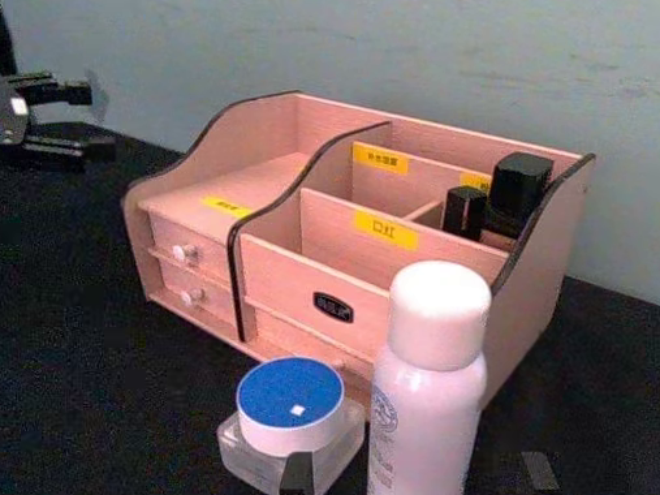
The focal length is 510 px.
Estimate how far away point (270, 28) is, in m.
0.57
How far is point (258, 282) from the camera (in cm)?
33.7
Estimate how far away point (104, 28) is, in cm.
73.0
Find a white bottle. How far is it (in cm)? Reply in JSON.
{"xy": [428, 378], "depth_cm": 18.0}
